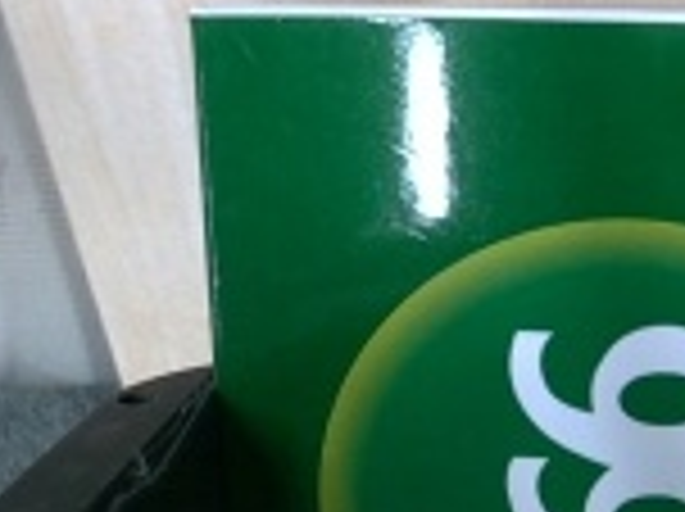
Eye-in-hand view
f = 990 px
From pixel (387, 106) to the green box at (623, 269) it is 2.3 cm.
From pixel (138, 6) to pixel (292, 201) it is 20.6 cm.
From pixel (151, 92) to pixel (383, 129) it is 20.7 cm.
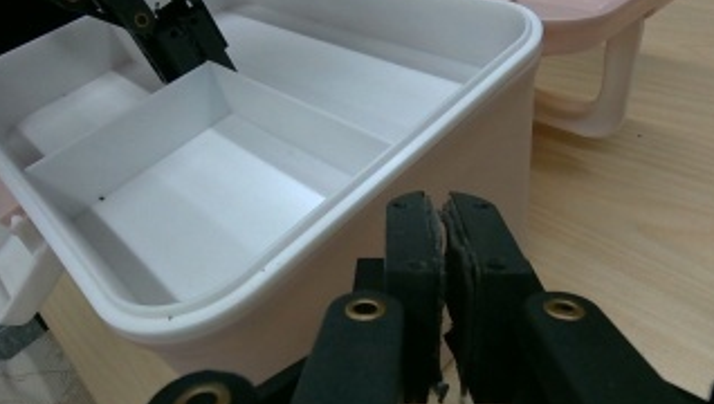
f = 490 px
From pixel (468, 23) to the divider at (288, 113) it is 7.8 cm.
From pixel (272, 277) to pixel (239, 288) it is 1.0 cm.
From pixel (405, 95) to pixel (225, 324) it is 13.2 cm.
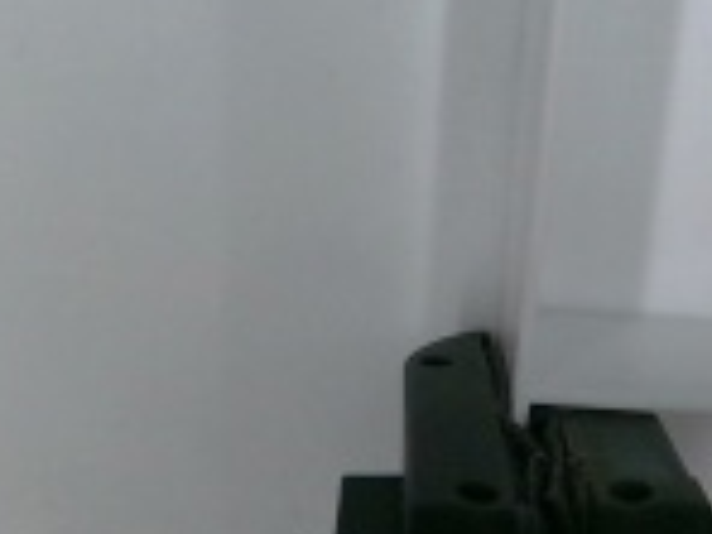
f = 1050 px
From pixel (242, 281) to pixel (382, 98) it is 3.5 cm.
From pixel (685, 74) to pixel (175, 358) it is 8.8 cm.
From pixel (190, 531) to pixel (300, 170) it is 6.3 cm.
